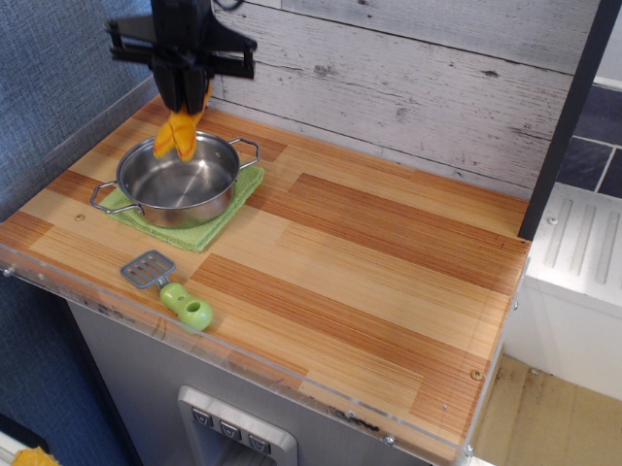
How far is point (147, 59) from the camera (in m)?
0.416
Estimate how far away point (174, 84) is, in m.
0.427
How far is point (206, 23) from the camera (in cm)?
40.7
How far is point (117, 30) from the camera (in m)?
0.397
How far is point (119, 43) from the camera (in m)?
0.409
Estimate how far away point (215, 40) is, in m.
0.401
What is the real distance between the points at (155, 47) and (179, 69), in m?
0.023
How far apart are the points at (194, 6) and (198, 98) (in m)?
0.077
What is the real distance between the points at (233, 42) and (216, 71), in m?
0.027
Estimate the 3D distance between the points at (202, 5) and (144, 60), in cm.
6.2
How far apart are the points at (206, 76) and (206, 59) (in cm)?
1.1
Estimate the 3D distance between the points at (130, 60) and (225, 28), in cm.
7.2
